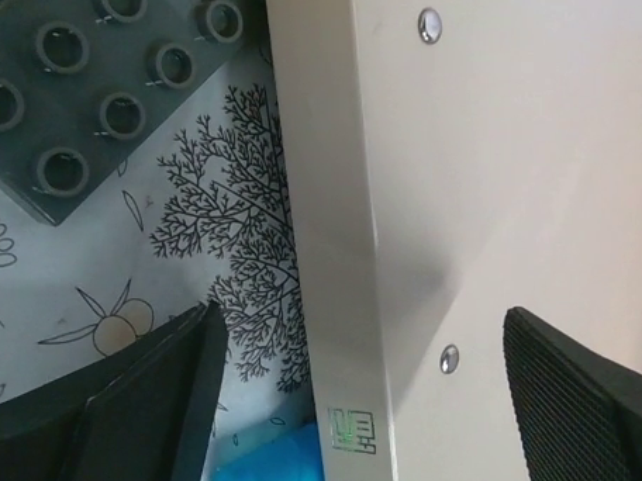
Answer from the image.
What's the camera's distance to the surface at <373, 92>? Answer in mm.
Around 131 millimeters.
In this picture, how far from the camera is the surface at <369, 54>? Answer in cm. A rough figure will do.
Around 13 centimeters.
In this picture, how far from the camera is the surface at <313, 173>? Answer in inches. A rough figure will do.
Around 5 inches.
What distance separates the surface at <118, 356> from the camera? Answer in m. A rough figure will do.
Around 0.11 meters.
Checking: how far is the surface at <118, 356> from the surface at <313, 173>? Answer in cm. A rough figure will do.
Around 6 centimeters.
